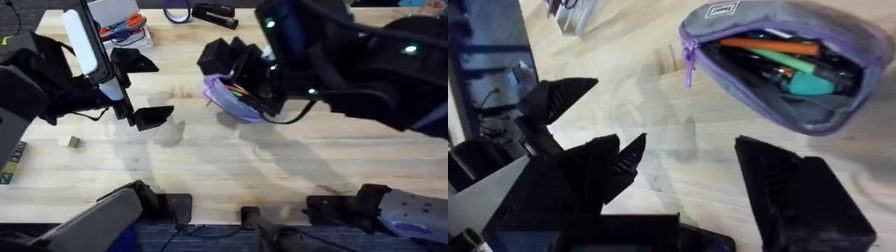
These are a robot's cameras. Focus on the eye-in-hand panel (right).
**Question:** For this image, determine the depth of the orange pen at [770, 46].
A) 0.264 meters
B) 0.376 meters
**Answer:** A

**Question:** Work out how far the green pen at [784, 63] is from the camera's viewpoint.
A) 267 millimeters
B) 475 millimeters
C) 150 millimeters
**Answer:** A

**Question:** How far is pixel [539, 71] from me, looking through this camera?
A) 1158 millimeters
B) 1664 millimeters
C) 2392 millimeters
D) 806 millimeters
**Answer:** D

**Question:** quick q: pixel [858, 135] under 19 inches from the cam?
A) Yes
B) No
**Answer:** A

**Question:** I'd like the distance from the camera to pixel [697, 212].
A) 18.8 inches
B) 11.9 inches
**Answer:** A

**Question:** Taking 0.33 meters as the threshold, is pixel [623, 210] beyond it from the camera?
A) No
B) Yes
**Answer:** B

